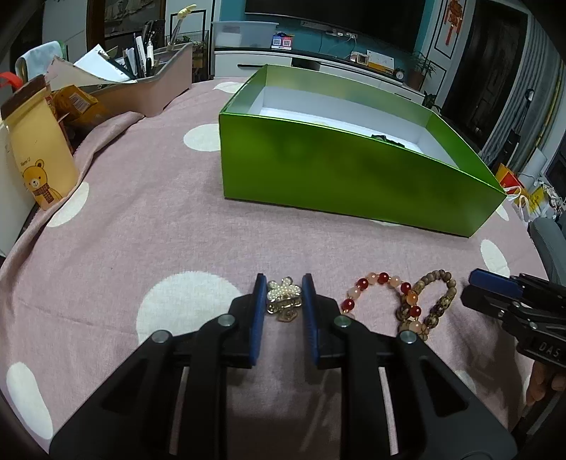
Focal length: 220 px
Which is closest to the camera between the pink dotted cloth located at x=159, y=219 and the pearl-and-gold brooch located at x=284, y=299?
the pearl-and-gold brooch
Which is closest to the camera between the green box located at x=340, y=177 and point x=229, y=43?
the green box located at x=340, y=177
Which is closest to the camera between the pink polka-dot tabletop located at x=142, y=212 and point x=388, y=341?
point x=388, y=341
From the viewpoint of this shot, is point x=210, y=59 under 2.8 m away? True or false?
true
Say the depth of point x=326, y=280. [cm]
13.8 cm
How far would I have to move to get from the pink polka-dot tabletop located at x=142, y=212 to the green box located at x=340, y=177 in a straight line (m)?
0.157 m
